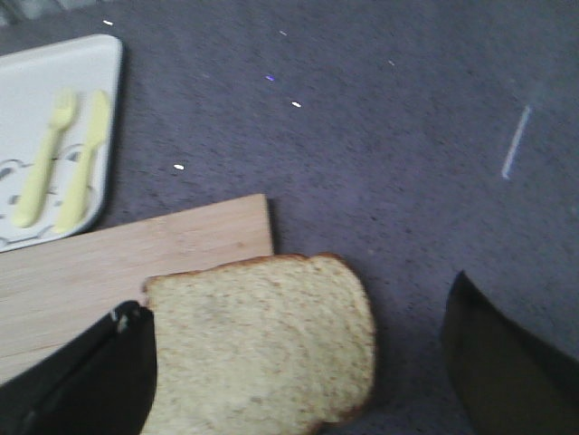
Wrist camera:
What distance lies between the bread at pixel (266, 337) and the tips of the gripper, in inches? Looks like 6.6 in.
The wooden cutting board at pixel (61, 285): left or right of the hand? Confirmed: left.
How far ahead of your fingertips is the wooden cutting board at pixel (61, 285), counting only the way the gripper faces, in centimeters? The wooden cutting board at pixel (61, 285): 19.4 cm.
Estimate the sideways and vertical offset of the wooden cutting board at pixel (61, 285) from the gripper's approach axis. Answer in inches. Move the gripper 6.8 in left and 4.0 in down.
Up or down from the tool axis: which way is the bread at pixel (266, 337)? In the gripper's frame, the vertical direction toward the bread at pixel (266, 337) is down.
